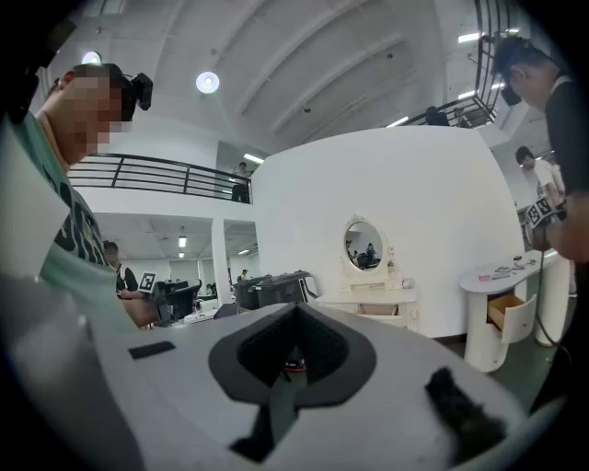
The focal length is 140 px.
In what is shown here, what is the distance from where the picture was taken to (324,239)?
189.3 centimetres

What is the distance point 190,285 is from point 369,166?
1.873 meters

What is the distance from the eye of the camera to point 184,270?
16.432 ft

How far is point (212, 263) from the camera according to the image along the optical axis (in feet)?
18.022

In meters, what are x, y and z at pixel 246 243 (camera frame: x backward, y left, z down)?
(-5.249, 2.009, 0.271)

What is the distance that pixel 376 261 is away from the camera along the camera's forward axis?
1.408 meters

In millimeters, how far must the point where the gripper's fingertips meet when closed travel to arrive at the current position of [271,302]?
1527

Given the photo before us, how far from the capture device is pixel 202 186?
9.118 ft

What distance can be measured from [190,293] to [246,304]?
1.824 meters

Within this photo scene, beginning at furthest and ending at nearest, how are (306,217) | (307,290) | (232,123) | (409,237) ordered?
(232,123)
(306,217)
(307,290)
(409,237)

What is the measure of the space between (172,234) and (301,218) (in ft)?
12.335

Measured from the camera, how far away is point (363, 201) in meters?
1.506

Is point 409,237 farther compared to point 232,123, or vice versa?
point 232,123

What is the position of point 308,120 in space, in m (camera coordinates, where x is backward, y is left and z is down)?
(-4.120, -0.397, -4.162)

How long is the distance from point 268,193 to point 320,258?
1.820m

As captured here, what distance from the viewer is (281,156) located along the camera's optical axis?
261.2 cm

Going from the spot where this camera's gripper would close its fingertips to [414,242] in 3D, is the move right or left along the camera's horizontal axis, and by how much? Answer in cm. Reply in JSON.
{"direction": "right", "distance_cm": 116.0}

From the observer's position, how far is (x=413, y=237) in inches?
45.03

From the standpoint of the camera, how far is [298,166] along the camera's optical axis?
226.0 centimetres

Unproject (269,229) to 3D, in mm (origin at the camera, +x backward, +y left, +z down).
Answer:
(-2814, 582, -141)

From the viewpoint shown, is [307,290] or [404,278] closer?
[404,278]

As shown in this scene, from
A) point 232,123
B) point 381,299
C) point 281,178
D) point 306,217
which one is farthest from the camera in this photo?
point 232,123

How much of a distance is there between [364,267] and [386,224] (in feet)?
1.762

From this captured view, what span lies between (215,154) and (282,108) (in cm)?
266.5

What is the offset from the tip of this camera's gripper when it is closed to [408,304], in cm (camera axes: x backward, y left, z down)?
(-73.1, -85.1, 46.4)

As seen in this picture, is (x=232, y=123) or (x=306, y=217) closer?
(x=306, y=217)

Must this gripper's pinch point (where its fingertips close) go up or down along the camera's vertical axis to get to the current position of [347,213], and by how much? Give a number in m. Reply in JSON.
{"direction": "up", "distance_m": 0.332}
